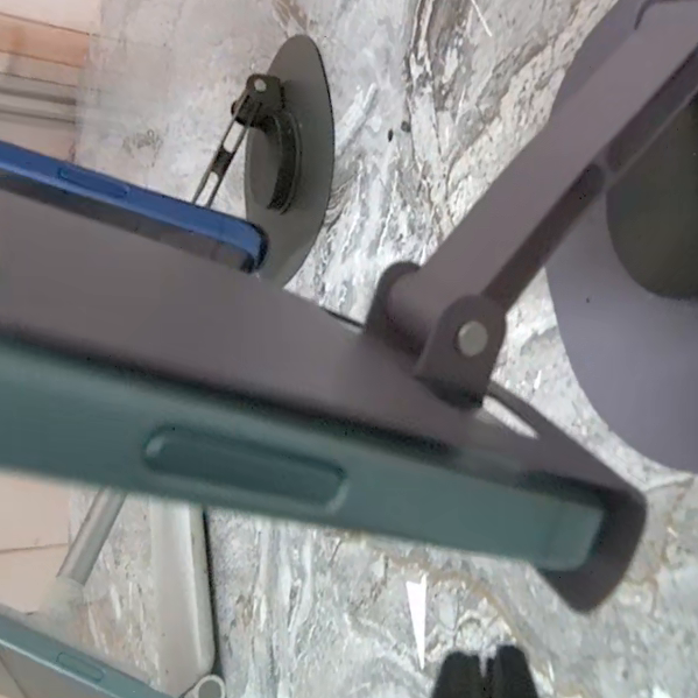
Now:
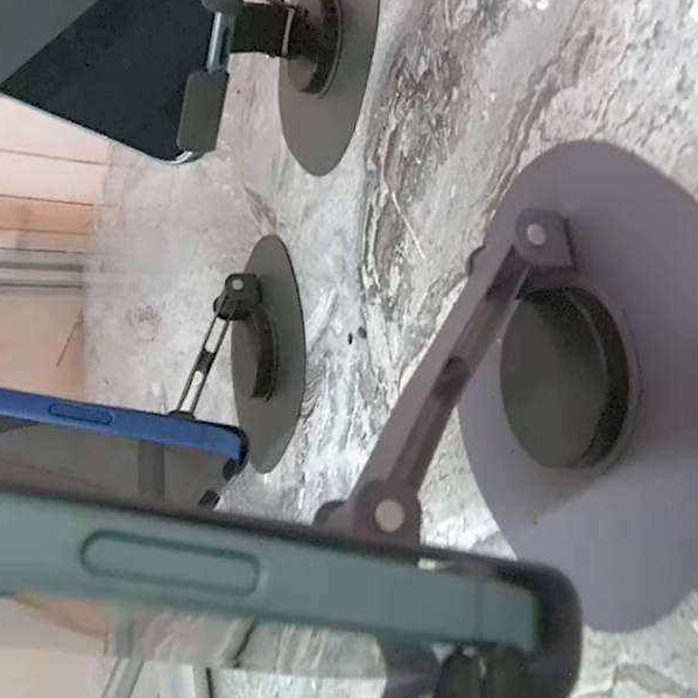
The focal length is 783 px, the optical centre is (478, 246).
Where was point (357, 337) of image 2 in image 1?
[399, 133]
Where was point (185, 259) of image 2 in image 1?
[195, 75]
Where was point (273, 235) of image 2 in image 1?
[302, 36]
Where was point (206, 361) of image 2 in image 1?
[222, 163]
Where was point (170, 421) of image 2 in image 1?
[187, 207]
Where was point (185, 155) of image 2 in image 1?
out of view
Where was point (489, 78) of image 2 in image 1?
out of view
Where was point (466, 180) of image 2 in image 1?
out of view
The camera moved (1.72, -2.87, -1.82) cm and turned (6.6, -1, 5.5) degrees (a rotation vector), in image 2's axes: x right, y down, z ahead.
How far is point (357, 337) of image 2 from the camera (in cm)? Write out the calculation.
Same point in image 1: (399, 133)
Lens distortion: small, but non-square pixels can throw off triangulation
Depth ≈ 24.1 cm
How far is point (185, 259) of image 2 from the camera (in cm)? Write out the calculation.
Same point in image 1: (195, 75)
Lens distortion: small, but non-square pixels can throw off triangulation
Depth ≈ 43.0 cm
